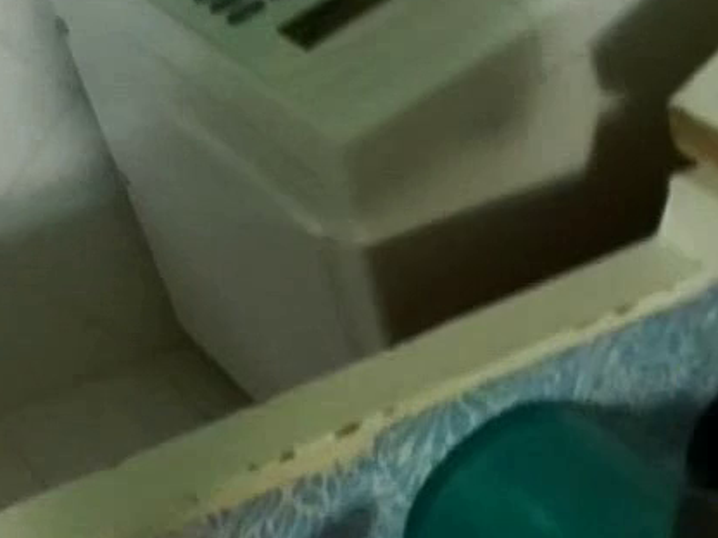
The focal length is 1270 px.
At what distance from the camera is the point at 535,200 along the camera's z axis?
0.494 meters

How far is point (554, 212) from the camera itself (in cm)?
50.5

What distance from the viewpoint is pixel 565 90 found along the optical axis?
47.2 centimetres

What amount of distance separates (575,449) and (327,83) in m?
0.152

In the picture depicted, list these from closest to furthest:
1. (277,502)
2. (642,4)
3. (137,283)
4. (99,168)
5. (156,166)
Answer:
(277,502) → (642,4) → (156,166) → (99,168) → (137,283)

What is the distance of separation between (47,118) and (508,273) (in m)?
0.272

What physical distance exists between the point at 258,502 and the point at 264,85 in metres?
0.179

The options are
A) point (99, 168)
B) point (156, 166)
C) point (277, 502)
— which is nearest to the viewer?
point (277, 502)

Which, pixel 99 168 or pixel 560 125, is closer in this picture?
pixel 560 125

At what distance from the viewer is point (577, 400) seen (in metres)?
0.387

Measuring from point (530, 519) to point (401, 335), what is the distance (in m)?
0.150

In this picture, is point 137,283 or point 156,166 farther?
point 137,283

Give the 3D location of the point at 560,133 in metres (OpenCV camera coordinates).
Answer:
(0.068, -0.047, 0.482)

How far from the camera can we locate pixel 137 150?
0.620 meters

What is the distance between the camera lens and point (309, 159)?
1.456 feet

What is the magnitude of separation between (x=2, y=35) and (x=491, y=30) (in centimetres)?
27.5

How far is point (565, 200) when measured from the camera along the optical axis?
0.505 meters

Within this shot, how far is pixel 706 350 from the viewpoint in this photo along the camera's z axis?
41.4cm

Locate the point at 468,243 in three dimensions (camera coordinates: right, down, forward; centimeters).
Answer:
(3.8, -0.8, 48.4)

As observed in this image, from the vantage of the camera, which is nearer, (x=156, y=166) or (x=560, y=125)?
(x=560, y=125)

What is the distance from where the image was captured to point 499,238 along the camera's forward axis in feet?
1.620

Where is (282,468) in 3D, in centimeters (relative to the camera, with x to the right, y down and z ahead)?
(-1.9, 5.0, 31.7)

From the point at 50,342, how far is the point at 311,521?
1.417ft
